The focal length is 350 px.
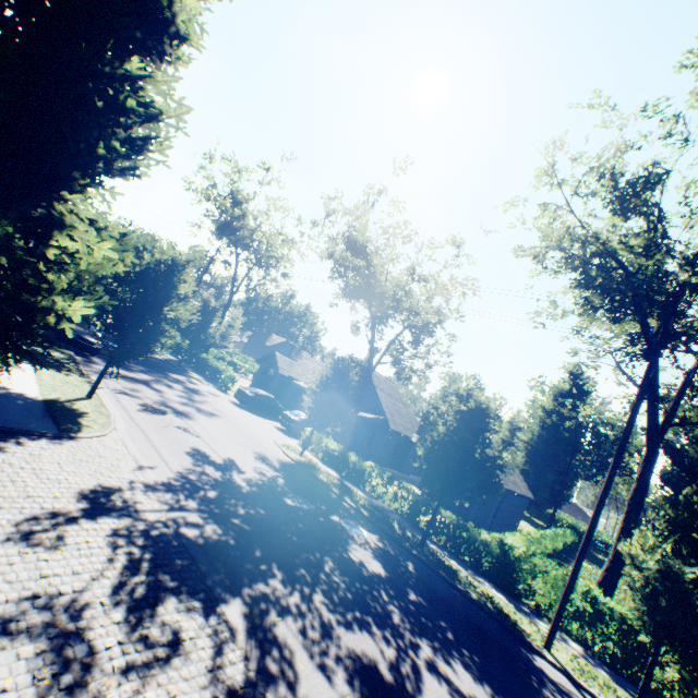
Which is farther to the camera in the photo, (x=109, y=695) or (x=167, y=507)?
(x=167, y=507)

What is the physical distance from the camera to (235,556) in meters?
7.64

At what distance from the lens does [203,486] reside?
10.2 meters

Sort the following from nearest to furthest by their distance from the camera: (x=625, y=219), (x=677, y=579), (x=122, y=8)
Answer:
(x=122, y=8)
(x=677, y=579)
(x=625, y=219)

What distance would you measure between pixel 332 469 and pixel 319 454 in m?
2.92

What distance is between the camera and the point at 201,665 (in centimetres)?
478

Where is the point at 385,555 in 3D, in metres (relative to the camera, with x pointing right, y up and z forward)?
(1.24, -7.02, 11.86)

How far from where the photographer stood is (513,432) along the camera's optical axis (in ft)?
215

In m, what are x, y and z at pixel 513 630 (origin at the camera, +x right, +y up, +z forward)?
(5.04, -8.66, 10.72)

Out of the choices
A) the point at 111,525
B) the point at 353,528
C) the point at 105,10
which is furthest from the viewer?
the point at 353,528

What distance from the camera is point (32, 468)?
720 centimetres

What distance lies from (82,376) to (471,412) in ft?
53.1

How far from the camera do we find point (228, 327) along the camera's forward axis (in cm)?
6781

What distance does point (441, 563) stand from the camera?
531 inches

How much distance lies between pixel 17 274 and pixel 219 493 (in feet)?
24.1

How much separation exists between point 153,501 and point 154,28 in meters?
11.3

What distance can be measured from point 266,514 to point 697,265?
17341mm

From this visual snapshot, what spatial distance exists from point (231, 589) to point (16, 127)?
982 centimetres

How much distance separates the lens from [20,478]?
22.1 ft

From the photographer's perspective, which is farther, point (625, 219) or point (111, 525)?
point (625, 219)

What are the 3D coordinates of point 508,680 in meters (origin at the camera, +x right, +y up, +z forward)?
(3.73, -7.73, 8.15)

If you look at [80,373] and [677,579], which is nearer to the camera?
[677,579]

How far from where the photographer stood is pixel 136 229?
17969 millimetres
